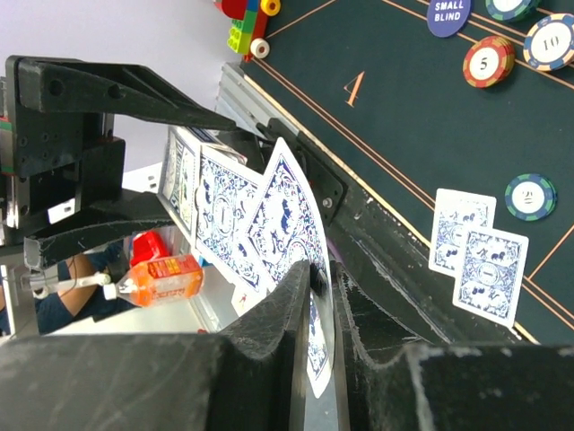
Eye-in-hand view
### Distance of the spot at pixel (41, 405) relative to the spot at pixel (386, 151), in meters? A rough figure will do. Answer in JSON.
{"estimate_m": 0.44}

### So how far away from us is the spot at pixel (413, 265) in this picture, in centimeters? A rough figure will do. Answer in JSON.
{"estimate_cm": 43}

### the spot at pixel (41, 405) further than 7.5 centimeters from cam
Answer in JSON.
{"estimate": false}

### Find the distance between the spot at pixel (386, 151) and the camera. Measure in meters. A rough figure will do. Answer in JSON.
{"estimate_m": 0.45}

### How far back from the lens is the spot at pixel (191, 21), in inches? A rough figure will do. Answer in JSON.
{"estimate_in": 26}

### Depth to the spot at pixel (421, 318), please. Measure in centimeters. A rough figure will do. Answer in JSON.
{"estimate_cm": 42}

